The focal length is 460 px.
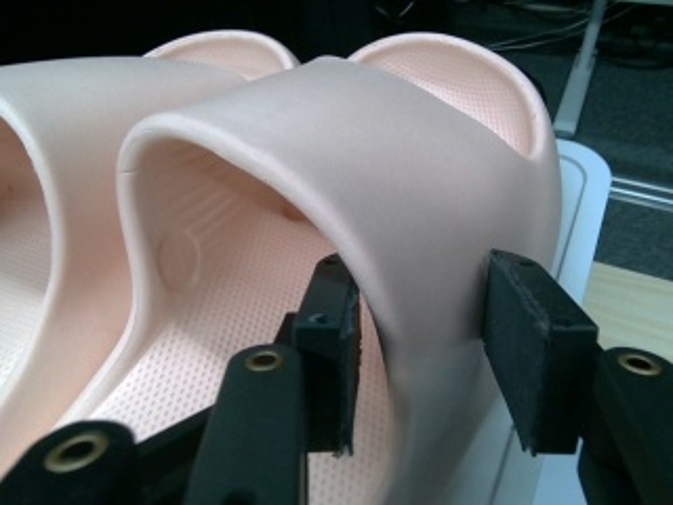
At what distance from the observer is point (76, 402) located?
0.404ft

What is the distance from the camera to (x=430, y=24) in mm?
1700

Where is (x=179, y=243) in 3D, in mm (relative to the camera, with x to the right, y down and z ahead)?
(-44, -3, 134)

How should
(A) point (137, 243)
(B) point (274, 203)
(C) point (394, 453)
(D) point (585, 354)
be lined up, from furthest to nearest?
(B) point (274, 203), (A) point (137, 243), (C) point (394, 453), (D) point (585, 354)

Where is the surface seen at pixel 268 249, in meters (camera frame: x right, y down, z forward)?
(-0.023, -0.001, 0.161)

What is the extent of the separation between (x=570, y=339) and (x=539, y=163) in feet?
0.33

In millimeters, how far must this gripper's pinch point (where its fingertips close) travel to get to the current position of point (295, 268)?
59

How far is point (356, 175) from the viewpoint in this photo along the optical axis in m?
0.08

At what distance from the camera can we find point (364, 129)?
0.09 metres

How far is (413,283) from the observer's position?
84 millimetres

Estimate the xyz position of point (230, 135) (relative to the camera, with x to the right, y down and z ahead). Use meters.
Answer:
(-0.018, -0.020, 0.081)

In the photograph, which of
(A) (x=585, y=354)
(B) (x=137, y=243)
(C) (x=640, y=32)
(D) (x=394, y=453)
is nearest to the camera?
(A) (x=585, y=354)

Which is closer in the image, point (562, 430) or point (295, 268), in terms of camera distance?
point (562, 430)

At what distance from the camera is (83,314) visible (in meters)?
0.13

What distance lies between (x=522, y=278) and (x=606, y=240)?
1.23m

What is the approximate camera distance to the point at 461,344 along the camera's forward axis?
3.66 inches

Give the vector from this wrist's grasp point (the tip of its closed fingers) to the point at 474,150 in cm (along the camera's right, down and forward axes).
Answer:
(1.6, -3.4, 0.2)

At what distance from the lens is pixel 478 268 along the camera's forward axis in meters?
0.10

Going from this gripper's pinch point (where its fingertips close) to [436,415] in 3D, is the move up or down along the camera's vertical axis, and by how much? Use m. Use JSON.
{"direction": "down", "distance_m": 0.024}

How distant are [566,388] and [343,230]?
44 millimetres

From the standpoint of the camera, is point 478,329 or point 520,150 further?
point 520,150

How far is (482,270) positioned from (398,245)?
0.091 ft

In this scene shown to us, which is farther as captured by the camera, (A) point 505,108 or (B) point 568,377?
(A) point 505,108

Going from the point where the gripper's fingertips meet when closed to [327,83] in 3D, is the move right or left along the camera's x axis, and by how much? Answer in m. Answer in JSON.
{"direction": "left", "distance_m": 0.021}

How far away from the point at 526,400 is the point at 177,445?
5.5 cm

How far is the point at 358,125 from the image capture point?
0.09 meters

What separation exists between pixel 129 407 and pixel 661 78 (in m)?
1.83
